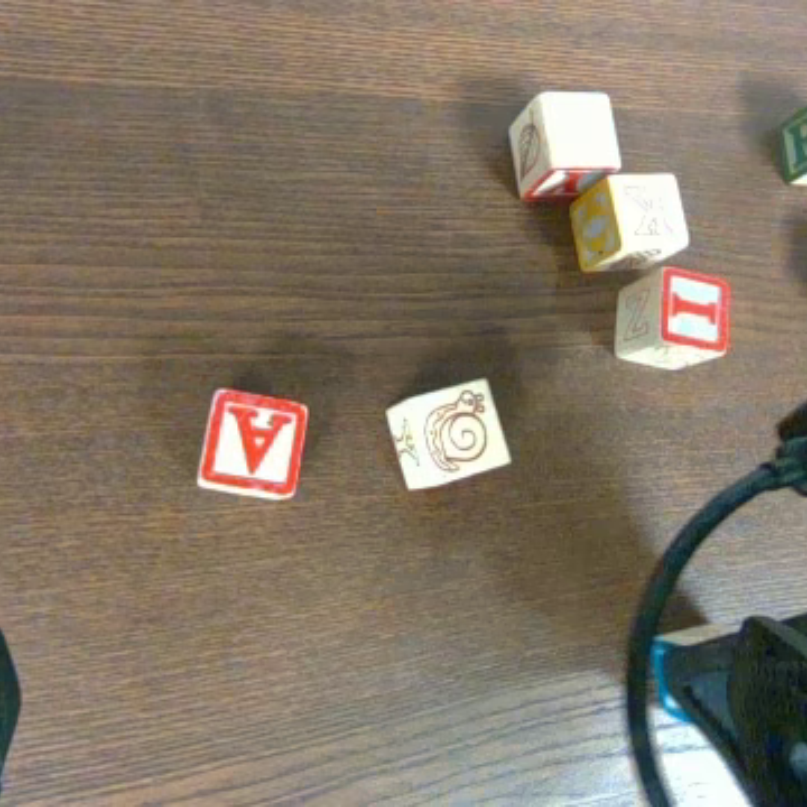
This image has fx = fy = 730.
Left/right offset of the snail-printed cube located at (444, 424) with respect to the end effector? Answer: right by 0.023 m
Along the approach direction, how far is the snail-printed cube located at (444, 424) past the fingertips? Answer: approx. 0.146 m
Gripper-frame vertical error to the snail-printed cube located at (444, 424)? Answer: down by 0.041 m
